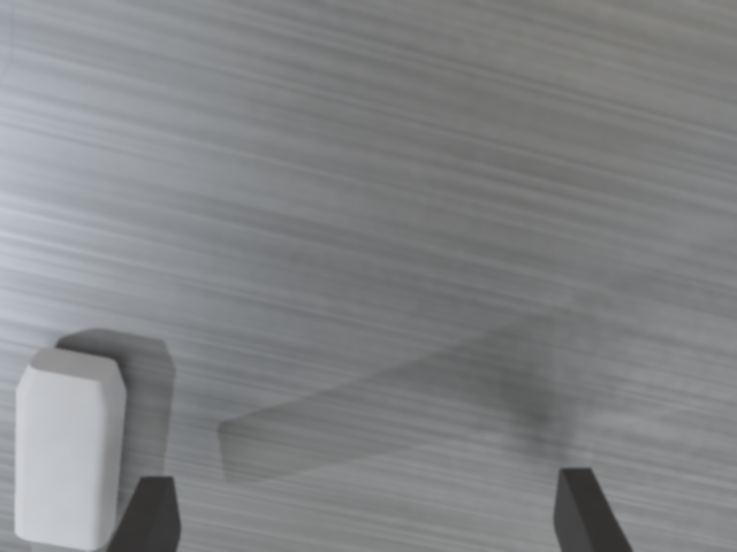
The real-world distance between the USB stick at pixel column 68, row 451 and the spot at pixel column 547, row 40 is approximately 11.0 cm.
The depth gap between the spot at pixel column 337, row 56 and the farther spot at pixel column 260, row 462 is 3.5 cm.
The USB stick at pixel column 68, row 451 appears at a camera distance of 13.6 cm.
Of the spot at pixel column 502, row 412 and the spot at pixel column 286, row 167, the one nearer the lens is the spot at pixel column 286, row 167.
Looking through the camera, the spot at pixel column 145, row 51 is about 11.3 cm away.
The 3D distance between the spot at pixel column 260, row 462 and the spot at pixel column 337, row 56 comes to 8.1 cm.
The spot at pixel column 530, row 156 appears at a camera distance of 11.9 cm.
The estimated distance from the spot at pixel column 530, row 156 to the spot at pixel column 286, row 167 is 4.0 cm.
